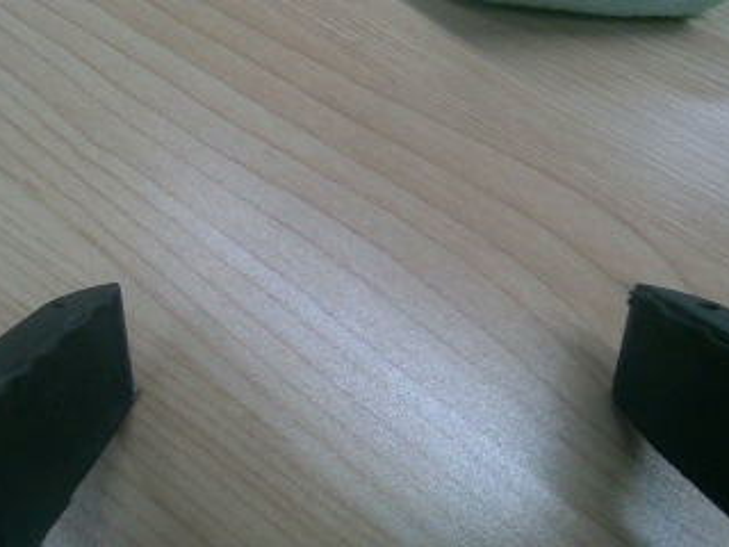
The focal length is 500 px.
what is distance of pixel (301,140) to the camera Close to 12.4 centimetres.
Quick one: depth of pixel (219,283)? Its depth is about 10.5 centimetres.
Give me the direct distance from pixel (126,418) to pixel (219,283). I get 3.2 centimetres.
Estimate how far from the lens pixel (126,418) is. Its depth is about 9.2 centimetres.
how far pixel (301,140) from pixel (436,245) Straight line: 4.3 centimetres.
